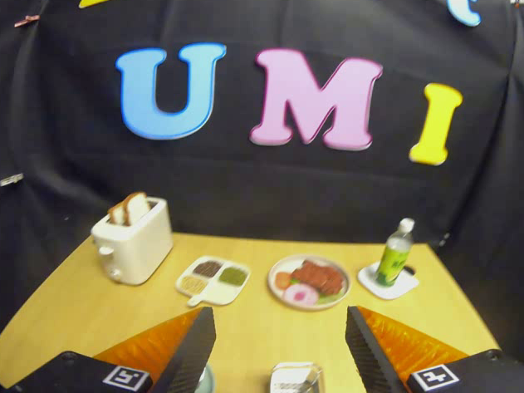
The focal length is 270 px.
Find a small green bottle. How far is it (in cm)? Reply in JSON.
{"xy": [399, 242], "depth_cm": 57.3}
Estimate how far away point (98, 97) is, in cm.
59.7
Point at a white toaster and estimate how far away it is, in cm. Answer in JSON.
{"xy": [134, 246], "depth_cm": 54.4}
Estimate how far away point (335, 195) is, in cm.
82.0
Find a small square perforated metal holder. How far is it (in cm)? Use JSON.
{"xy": [296, 381], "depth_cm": 35.1}
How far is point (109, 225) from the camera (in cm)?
54.6
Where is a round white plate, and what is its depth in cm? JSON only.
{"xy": [292, 261], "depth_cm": 71.6}
